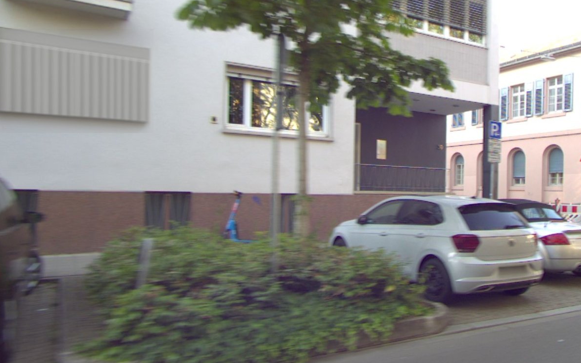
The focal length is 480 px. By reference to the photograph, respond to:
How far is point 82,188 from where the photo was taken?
32.7 ft

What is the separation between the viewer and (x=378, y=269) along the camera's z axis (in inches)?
207

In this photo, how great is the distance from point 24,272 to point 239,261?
154 inches

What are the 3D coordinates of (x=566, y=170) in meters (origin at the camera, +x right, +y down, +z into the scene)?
(14.46, -0.57, 23.86)

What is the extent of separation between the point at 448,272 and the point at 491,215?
1.03m

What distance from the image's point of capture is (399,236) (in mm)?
6950

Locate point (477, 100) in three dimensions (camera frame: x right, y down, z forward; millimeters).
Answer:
(5943, -2469, 14832)

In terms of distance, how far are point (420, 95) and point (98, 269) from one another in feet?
35.6

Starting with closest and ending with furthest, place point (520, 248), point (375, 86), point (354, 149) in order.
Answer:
point (520, 248) < point (375, 86) < point (354, 149)

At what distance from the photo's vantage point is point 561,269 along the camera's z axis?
28.1 ft

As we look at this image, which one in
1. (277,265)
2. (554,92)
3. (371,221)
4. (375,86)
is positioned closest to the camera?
(277,265)

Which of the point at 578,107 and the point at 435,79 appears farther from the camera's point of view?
the point at 578,107

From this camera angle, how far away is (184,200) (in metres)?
11.0

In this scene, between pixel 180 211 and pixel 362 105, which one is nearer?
pixel 362 105

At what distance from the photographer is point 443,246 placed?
6.18 m

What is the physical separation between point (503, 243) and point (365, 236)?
90.2 inches

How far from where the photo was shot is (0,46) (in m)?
9.57

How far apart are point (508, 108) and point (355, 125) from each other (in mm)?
16500

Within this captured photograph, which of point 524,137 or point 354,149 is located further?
point 524,137

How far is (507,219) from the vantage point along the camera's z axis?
20.7 ft

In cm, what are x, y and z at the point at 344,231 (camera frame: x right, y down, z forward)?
(97, 85, 845)

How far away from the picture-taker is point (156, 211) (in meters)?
10.7

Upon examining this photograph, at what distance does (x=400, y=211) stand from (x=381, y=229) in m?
0.42
